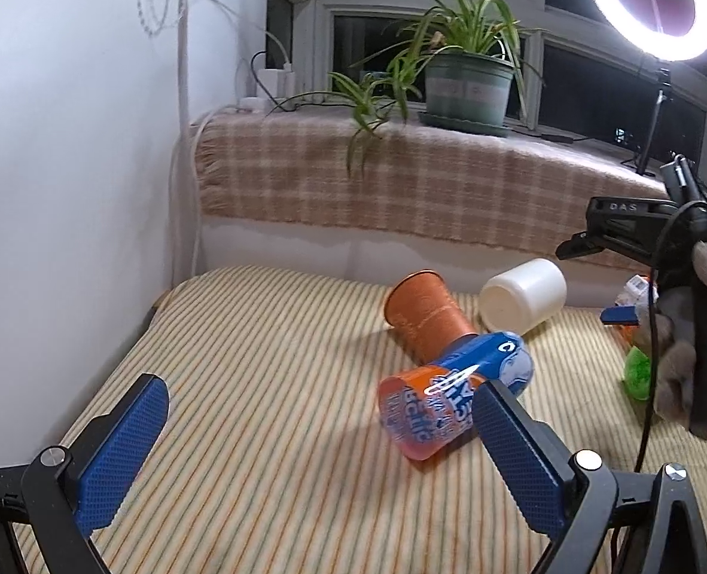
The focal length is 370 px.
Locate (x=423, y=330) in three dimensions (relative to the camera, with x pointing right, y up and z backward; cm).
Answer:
(6.2, -3.8, -32.0)

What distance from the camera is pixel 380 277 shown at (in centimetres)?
49.4

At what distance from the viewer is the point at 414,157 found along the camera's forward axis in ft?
1.342

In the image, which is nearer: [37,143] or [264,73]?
[37,143]

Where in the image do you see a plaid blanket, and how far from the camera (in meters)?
(405, 179), 0.423 meters

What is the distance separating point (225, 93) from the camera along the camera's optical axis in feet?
1.639

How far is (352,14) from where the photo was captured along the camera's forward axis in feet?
3.014

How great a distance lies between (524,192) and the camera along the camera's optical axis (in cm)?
40.7

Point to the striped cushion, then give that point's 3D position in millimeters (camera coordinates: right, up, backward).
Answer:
(256,365), at (-87, -71, -322)

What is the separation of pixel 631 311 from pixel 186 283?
50.7 centimetres

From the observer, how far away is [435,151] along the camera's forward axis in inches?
15.82

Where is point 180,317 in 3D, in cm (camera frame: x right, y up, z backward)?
(-18.9, -3.4, -37.2)

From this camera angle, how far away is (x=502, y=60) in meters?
0.415

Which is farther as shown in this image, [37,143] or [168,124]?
[168,124]

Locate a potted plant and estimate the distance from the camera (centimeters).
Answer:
(465,84), 43.8 centimeters

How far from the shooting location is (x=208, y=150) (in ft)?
1.411

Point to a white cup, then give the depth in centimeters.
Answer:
(525, 297), 34.5 centimeters

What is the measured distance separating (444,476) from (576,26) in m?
1.284

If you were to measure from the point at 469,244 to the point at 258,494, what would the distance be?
14.54 inches

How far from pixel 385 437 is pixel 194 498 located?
146 mm

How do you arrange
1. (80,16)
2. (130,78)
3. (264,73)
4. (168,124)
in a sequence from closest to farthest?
(80,16) < (130,78) < (168,124) < (264,73)

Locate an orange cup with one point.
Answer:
(426, 317)
